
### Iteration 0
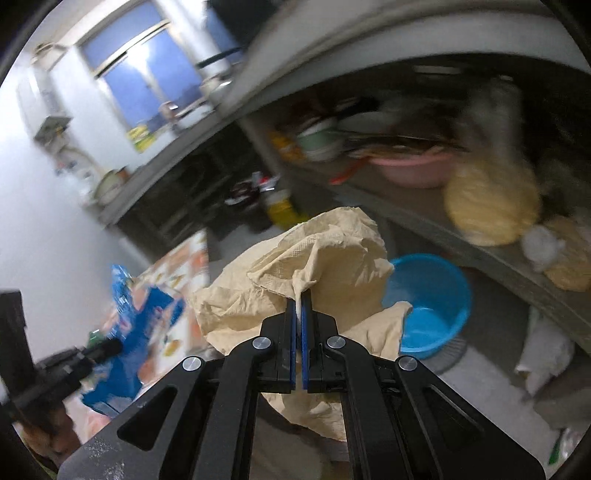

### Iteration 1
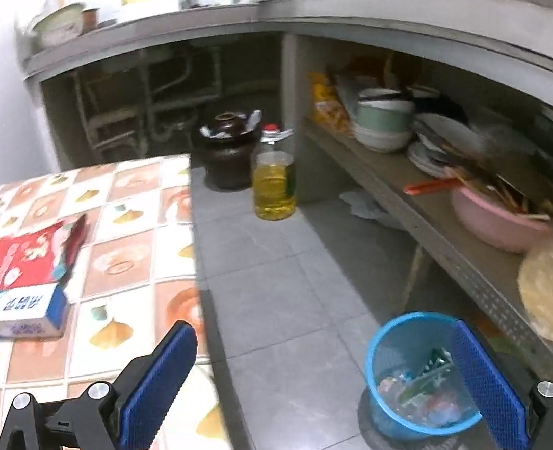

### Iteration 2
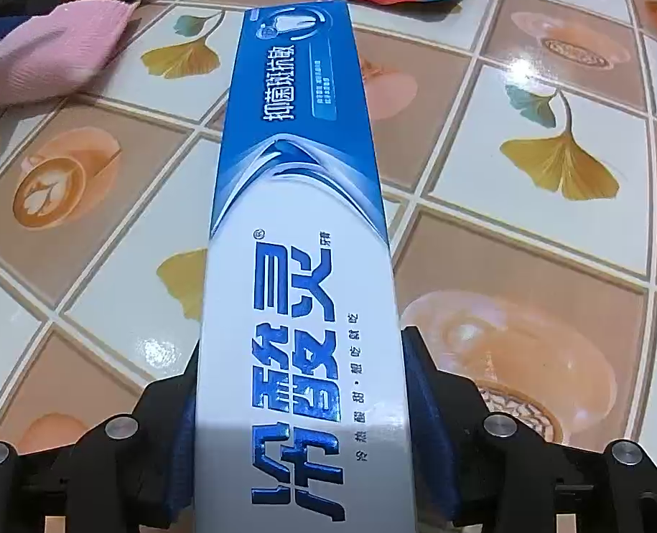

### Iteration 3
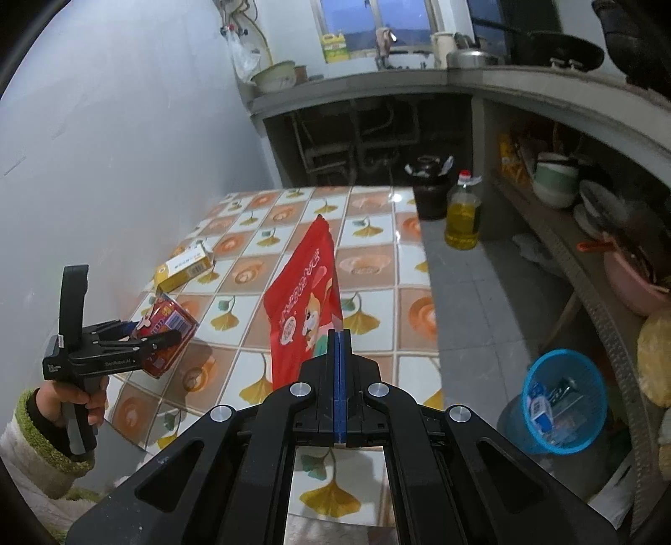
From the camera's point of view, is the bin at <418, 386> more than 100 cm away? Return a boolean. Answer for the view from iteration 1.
False
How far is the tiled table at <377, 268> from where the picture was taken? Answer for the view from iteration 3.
Around 36.8 cm.
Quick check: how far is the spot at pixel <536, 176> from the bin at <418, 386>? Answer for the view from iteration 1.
Around 47.9 cm, point to point.
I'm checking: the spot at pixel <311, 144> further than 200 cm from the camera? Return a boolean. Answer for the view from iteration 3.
False
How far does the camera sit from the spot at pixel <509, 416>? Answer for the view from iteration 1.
Around 5.2 cm.
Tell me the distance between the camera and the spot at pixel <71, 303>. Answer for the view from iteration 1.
I'd estimate 28.9 cm.
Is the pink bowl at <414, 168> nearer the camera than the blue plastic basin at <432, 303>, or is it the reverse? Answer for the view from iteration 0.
The pink bowl is in front.
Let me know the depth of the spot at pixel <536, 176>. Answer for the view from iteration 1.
The camera is 44.1 cm from the spot at pixel <536, 176>.
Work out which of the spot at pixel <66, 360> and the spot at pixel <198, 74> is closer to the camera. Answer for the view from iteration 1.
The spot at pixel <66, 360> is nearer the lens.
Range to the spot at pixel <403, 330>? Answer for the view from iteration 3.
Its depth is about 27.9 cm.
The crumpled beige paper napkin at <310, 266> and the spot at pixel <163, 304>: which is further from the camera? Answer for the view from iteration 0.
The spot at pixel <163, 304> lies farther out.
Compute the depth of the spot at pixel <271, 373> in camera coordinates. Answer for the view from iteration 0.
6.8 cm.
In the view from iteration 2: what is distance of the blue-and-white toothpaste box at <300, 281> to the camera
It's 10.8 cm away.
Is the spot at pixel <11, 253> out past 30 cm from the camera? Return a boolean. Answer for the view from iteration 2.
False
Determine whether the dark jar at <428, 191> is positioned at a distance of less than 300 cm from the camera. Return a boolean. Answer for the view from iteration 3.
True
